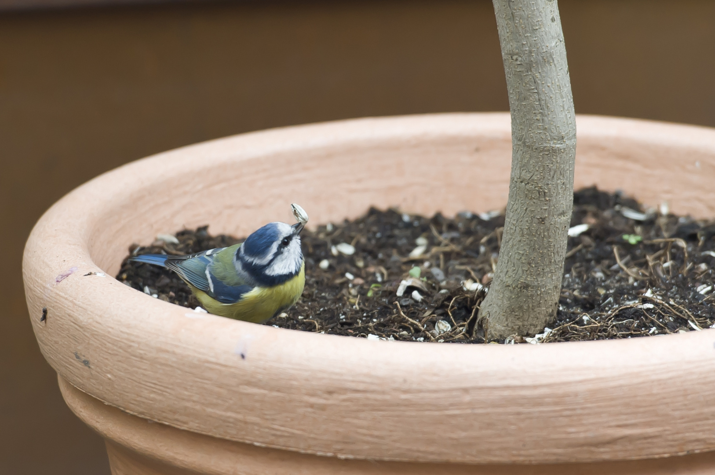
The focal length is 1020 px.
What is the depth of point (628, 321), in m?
0.56
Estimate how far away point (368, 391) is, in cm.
44.5
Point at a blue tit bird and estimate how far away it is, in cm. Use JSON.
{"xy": [246, 272], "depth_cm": 60.9}
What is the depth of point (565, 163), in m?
0.53
